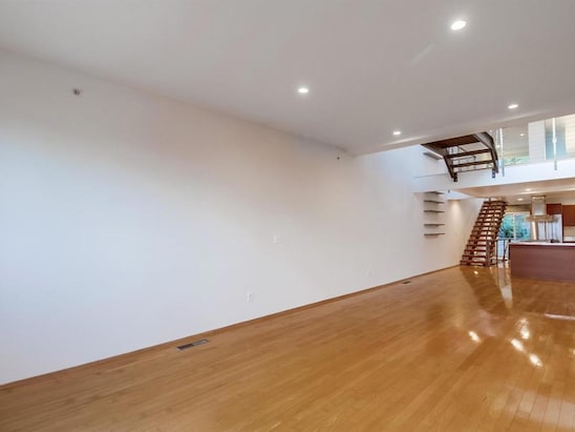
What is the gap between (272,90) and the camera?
339 centimetres

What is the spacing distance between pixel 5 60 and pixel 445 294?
6728 mm

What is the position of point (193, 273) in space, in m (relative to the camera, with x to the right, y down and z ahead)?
(-1.09, 0.67, 3.74)

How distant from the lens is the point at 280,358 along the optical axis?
3.10m

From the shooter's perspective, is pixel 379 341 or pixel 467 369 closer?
pixel 467 369

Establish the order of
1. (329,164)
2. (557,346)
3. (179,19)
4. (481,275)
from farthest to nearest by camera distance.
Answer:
(481,275) → (329,164) → (557,346) → (179,19)

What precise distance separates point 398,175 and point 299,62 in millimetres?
5323

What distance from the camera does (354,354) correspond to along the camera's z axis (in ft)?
10.3

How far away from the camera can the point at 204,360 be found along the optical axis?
3.12m

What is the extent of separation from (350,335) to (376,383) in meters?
1.21

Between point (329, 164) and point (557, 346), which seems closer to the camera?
point (557, 346)

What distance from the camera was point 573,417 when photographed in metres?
1.98

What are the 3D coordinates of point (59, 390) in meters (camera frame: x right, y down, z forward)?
(-1.80, 1.38, 2.56)

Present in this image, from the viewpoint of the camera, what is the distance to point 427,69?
115 inches

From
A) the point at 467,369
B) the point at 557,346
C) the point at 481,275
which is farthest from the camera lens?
the point at 481,275

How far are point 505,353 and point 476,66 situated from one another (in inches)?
107

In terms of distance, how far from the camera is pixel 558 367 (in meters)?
2.70

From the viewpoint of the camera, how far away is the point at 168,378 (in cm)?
273

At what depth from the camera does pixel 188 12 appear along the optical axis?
2180 mm

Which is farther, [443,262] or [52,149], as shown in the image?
[443,262]

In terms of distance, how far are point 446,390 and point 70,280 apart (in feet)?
10.7

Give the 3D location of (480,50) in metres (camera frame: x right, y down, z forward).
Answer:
(1.60, -1.36, 2.60)

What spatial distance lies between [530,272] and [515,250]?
0.60 m
